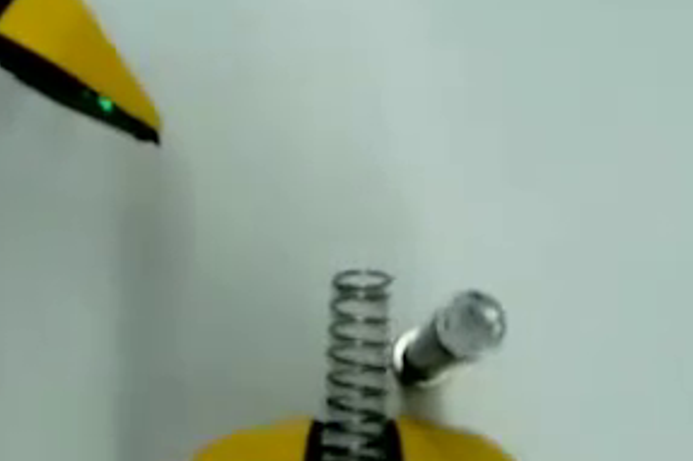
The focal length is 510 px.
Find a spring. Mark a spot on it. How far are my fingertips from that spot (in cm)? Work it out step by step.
Where the fingertips would meet: at (371, 415), depth ≈ 12.5 cm
Spring: at (360, 290), depth ≈ 12.6 cm
Forward = object depth - fingertip depth = 12.6 - 12.5 = 0.1 cm
Right of the fingertips ≈ -0.3 cm
Down from the fingertips ≈ -3.5 cm
Distance = √(forward² + right² + down²) = √(0.1² + (-0.3)² + (-3.5)²) = 3.5 cm
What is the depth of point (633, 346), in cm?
12.7
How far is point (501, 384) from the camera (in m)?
0.12
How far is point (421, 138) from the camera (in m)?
0.16
